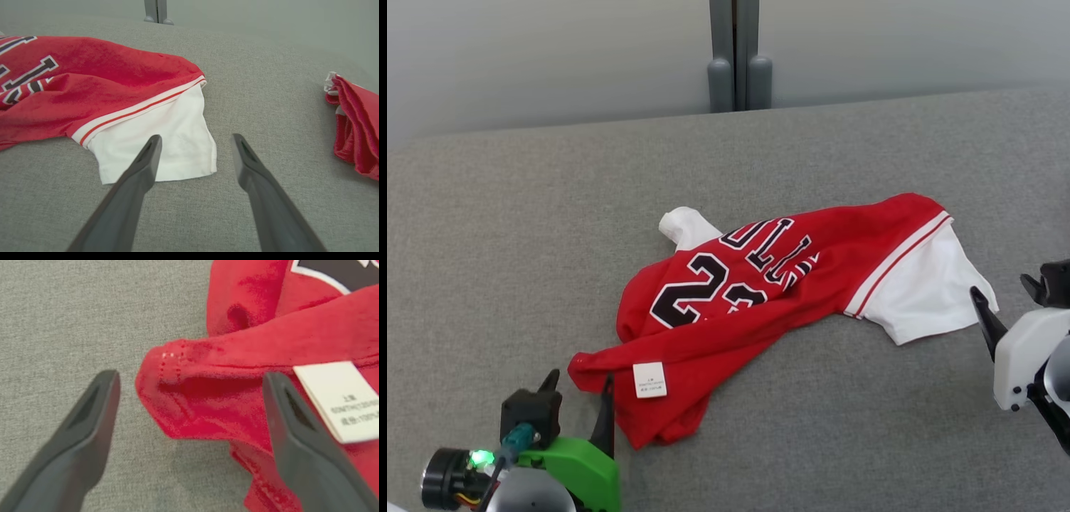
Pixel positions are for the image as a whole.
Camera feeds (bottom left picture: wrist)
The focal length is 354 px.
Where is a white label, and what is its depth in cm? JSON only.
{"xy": [348, 400], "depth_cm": 12.1}
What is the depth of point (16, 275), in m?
0.253
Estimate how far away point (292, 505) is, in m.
0.122
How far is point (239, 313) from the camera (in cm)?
17.0
